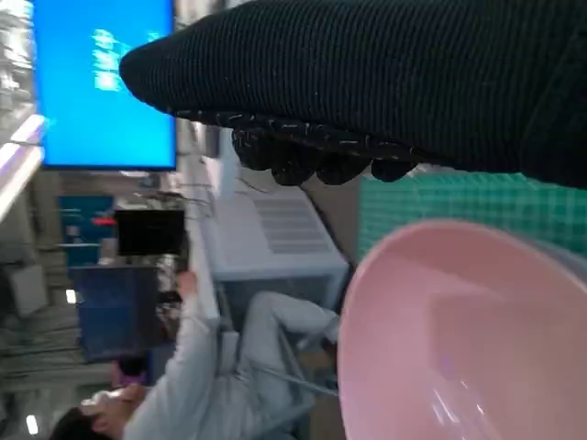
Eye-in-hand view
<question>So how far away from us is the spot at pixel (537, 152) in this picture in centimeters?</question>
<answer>5.5 cm</answer>
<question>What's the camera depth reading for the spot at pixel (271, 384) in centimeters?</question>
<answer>115.8 cm</answer>
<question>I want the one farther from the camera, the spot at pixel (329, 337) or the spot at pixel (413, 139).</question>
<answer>the spot at pixel (329, 337)</answer>
